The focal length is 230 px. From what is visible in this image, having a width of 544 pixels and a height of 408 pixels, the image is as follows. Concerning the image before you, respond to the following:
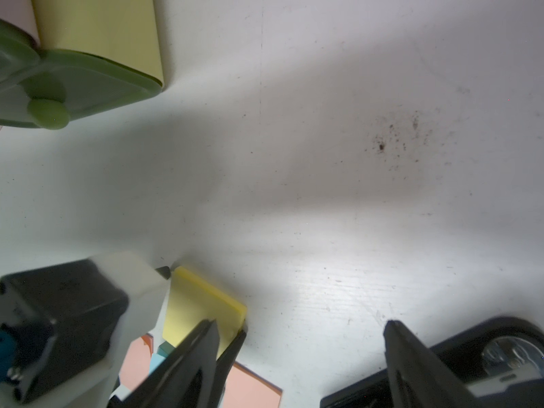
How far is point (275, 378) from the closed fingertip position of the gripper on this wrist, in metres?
0.135

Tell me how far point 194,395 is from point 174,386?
2.0cm

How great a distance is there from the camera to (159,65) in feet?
0.606

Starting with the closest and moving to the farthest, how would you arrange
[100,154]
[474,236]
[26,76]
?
[474,236], [26,76], [100,154]

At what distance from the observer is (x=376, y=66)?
132 millimetres

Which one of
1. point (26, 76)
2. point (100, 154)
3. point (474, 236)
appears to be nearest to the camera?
point (474, 236)

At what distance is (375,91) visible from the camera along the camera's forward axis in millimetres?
134

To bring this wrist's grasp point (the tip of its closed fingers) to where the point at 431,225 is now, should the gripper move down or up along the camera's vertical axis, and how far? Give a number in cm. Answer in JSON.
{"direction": "up", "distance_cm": 3.8}

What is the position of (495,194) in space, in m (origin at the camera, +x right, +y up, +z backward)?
(0.124, 0.005, -0.114)

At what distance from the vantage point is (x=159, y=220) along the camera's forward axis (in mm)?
229

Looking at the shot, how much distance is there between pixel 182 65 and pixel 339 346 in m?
0.239

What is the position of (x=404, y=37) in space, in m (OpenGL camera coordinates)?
(0.077, 0.090, -0.124)

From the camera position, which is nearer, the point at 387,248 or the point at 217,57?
the point at 387,248

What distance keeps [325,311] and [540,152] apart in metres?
0.154

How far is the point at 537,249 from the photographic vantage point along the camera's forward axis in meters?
0.109

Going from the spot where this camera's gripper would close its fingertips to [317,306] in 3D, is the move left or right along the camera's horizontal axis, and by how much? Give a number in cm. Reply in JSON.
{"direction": "right", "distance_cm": 2.4}

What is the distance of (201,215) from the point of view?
0.676 feet

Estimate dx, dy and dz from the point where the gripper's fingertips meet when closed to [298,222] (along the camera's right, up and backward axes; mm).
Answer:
(9, 37, -73)

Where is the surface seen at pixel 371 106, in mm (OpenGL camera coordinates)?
(62, 56, -136)

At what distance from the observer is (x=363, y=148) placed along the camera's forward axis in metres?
0.141

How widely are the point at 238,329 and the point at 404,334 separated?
15.4cm

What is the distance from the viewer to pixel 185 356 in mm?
79

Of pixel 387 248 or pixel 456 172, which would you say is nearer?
pixel 456 172

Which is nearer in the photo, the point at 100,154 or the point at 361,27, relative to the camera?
the point at 361,27

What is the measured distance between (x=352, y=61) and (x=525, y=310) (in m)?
0.167

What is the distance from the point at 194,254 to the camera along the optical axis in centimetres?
21.6

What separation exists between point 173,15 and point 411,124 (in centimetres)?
19.7
